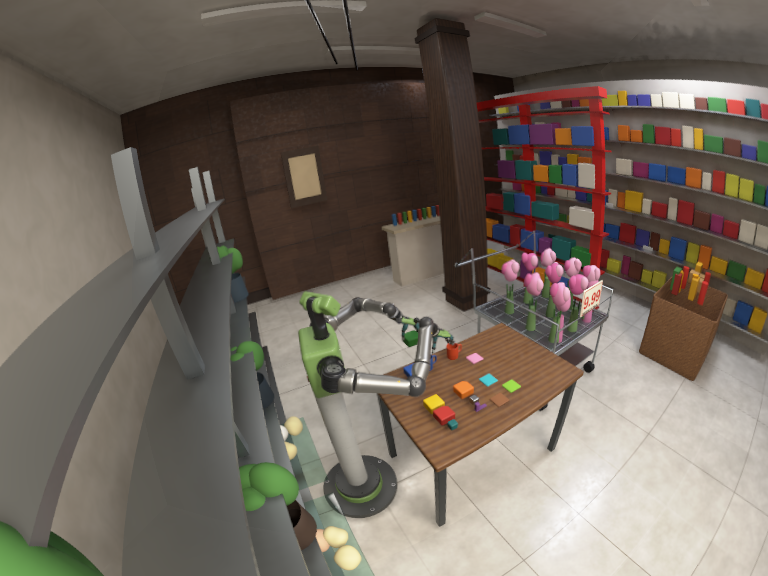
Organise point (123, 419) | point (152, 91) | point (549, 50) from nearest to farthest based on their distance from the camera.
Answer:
point (123, 419), point (152, 91), point (549, 50)

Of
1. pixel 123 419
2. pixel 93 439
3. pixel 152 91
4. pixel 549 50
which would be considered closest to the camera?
pixel 93 439

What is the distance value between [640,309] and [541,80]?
5.349 meters

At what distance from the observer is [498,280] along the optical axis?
4898 millimetres

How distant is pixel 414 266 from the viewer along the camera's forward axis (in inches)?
202.99

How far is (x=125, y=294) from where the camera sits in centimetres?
46.7

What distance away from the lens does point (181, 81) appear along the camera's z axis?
3.229m

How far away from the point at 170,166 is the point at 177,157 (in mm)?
183

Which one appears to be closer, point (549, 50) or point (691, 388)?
point (691, 388)

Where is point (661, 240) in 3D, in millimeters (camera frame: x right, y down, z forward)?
(3598, -616, 3028)

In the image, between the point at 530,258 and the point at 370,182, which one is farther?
the point at 370,182

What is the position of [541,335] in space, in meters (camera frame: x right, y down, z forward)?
(1.288, 0.388, 2.387)

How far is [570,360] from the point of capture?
2.568 m

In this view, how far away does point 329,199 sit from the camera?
5108 millimetres

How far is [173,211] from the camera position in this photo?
4.342 meters

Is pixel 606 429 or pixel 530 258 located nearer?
pixel 606 429

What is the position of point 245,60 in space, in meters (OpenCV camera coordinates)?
(-1.884, -3.094, 3.307)

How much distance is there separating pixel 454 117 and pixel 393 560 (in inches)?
158.20

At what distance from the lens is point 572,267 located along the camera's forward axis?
2.446 meters

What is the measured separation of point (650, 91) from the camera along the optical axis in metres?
2.448

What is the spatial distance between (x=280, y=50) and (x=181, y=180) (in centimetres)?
254.8

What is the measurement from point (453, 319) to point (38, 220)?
15.096 feet

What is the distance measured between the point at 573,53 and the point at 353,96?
156.80 inches
